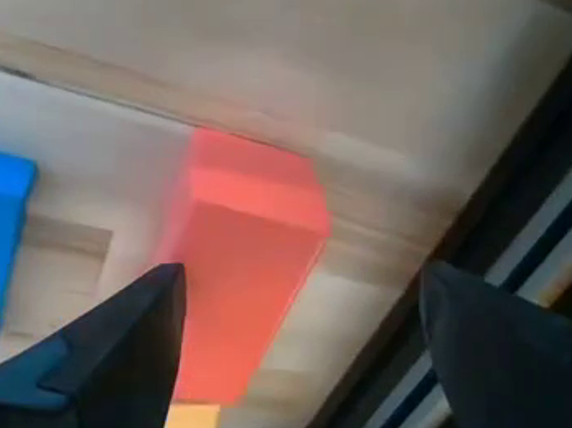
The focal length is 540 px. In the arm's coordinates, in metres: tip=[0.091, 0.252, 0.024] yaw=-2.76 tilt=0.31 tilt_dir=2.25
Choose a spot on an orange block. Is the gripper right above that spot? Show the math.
Orange block: pixel (249, 224)
Where the gripper would land: (304, 264)
Gap right in the image ≈ -0.012 m
Gap up in the image ≈ 0.011 m
Image right, in the arm's axes = (cos(yaw), sin(yaw)) = (cos(-2.76), sin(-2.76)) = (-0.928, -0.372)
Image up, in the arm's axes = (-sin(yaw), cos(yaw)) = (0.372, -0.928)
Move = gap right × image right + gap up × image up = -0.012 × (-0.928, -0.372) + 0.011 × (0.372, -0.928) = (0.015, -0.006) m
New position = tip + move = (0.091, 0.252) + (0.015, -0.006) = (0.106, 0.246) m
Length of the move = √(0.015² + (-0.006)²) = 0.016 m
Lined up (within 0.02 m)? 0.016 < 0.02, so yes
